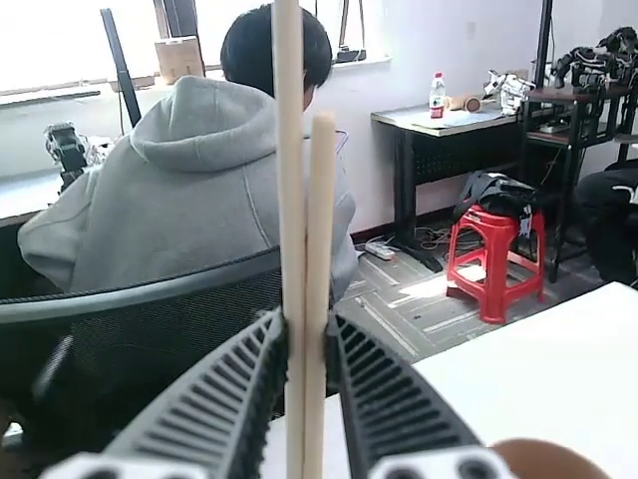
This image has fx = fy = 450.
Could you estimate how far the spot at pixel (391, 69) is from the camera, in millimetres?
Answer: Roughly 2202 millimetres
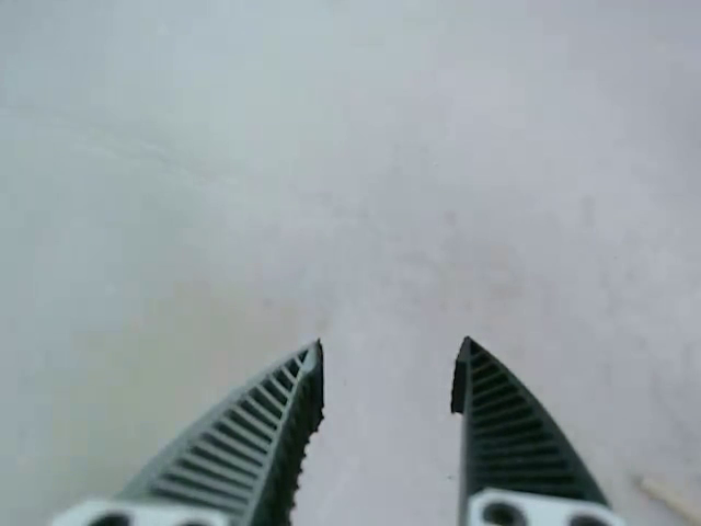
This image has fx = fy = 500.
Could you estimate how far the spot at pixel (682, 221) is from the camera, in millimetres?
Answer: Roughly 214 millimetres
